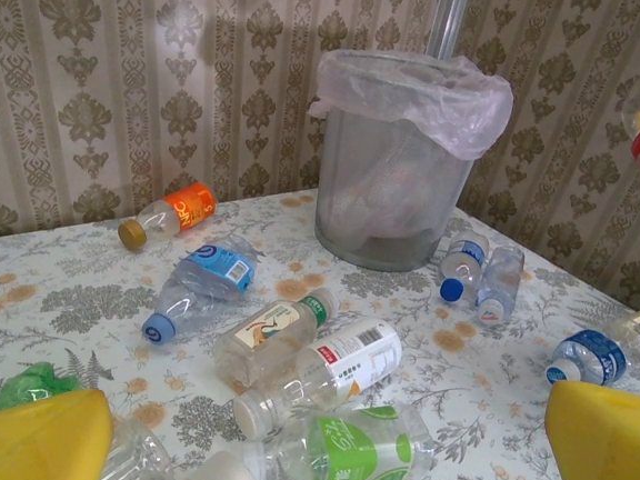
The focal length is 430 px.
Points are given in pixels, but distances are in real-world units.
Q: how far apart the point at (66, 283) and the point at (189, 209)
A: They're about 19.9 centimetres apart.
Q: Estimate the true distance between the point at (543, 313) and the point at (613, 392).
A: About 63.2 centimetres apart.
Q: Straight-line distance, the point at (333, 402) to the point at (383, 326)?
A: About 10.1 centimetres.
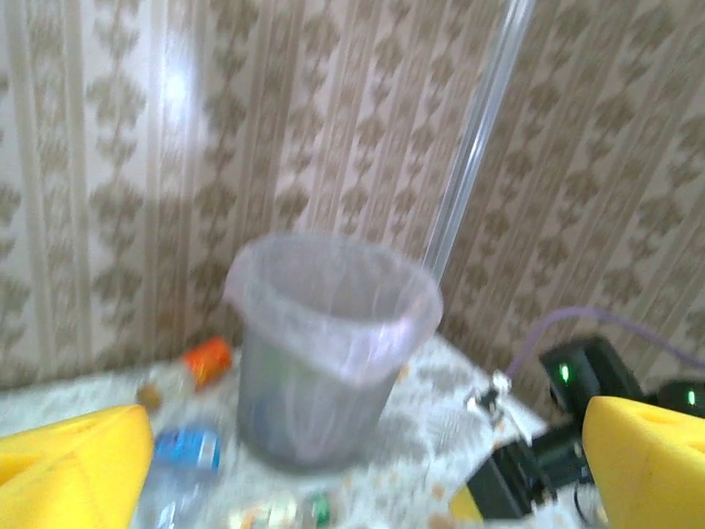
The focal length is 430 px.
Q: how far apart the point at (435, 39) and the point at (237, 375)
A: They're about 71.2 centimetres apart.
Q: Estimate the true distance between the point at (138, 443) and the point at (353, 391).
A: About 46.0 centimetres apart.
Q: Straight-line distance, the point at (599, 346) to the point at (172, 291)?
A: About 61.9 centimetres.
